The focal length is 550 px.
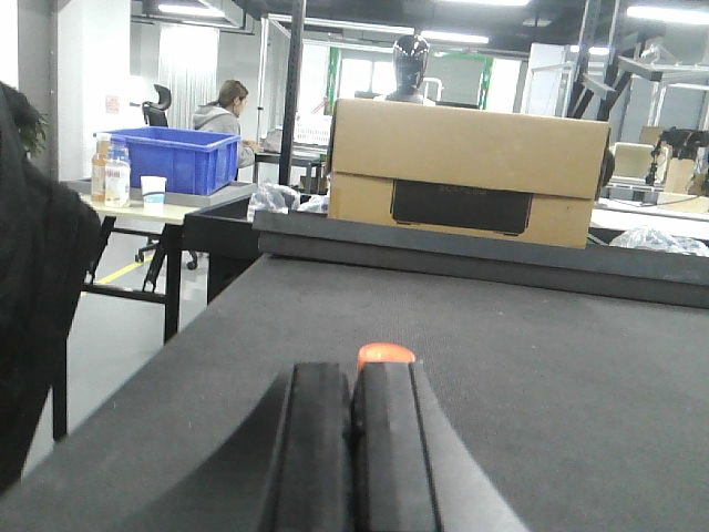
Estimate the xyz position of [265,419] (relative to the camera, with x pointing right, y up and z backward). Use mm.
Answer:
(-13, -30, -93)

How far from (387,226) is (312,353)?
0.396 meters

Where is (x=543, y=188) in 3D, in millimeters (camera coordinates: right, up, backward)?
(351, 95, -945)

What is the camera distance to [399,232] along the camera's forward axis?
0.958 meters

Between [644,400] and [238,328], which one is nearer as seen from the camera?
[644,400]

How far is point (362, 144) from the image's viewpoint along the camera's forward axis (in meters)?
0.950

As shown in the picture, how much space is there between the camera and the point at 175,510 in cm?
7.1

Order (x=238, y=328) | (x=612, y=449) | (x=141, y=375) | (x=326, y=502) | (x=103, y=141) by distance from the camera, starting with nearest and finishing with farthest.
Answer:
1. (x=326, y=502)
2. (x=612, y=449)
3. (x=141, y=375)
4. (x=238, y=328)
5. (x=103, y=141)

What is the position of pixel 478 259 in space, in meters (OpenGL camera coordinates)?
(0.242, -0.028, -0.956)

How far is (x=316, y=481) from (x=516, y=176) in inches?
36.60

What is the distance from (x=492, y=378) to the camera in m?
0.587

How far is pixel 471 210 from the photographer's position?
96.6cm

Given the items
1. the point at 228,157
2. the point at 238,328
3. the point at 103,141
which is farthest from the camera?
the point at 228,157

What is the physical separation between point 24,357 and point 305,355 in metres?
0.429

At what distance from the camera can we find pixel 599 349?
2.295ft

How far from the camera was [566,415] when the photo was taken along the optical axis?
52.6 centimetres

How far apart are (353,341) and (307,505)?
0.582 m

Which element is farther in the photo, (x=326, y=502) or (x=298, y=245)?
(x=298, y=245)

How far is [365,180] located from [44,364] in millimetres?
576

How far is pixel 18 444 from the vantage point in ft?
2.576

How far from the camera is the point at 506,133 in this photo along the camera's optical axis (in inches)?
36.53

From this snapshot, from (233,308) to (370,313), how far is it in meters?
0.187

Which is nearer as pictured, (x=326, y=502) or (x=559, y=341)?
(x=326, y=502)
